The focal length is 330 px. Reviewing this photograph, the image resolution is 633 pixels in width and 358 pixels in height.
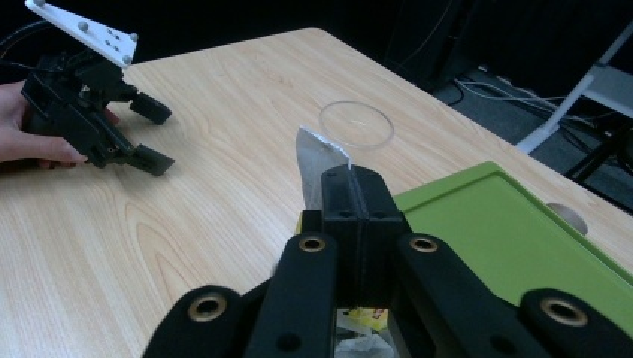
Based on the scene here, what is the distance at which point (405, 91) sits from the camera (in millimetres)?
545

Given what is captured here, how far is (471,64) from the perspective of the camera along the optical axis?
1.948 m

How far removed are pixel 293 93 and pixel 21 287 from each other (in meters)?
0.376

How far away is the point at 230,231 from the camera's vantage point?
30.7 cm

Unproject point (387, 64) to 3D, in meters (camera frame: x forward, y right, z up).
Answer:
(1.764, 0.389, 0.620)

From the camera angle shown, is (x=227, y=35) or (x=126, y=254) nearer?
(x=126, y=254)

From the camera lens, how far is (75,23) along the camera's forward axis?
24.8cm

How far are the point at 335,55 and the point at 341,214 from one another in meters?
0.568

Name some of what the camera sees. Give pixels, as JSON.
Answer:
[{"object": "clear glass cup", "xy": [356, 124]}, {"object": "grey paper sachet", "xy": [314, 164]}]

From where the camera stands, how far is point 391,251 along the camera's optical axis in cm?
7.8

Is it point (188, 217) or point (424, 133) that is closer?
point (188, 217)

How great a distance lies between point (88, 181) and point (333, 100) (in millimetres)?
329

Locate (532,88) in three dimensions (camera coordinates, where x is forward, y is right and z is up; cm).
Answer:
(193.6, 130.0, 54.1)

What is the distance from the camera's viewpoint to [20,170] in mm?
319

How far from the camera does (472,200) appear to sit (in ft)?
0.673

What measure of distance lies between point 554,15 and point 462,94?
0.592m

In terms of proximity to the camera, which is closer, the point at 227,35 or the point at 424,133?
the point at 424,133

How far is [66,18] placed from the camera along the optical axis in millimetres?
242
